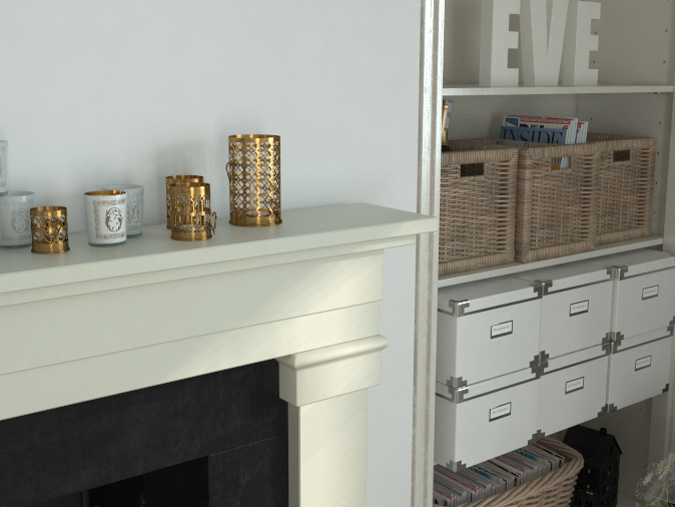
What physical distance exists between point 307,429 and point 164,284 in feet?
1.29

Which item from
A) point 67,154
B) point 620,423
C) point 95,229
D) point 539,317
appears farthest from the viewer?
point 620,423

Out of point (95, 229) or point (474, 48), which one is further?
point (474, 48)

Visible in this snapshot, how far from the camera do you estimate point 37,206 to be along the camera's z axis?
1320mm

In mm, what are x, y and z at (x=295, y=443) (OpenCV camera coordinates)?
(-70, 319, 1507)

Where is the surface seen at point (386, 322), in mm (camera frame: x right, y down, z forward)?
(97, 136, 1772)

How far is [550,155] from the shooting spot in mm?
2065

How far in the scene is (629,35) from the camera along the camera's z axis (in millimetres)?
2418

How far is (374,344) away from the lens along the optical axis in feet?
5.01

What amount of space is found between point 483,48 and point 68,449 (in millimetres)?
1280

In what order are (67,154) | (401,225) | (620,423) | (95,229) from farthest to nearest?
(620,423) → (401,225) → (67,154) → (95,229)

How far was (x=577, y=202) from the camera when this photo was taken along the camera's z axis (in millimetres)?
2175

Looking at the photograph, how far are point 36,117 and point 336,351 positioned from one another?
1.95ft

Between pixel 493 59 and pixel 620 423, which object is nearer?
pixel 493 59

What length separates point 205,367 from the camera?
1349 mm

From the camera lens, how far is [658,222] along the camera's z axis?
7.94 ft

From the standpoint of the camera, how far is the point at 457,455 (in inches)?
75.4

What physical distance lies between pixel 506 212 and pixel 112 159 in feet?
3.27

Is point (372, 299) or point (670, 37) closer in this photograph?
point (372, 299)

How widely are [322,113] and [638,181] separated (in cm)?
113

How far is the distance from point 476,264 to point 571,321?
29cm

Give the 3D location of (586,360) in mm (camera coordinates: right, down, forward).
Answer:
(604, 259, 2150)

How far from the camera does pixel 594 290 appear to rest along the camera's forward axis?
213cm
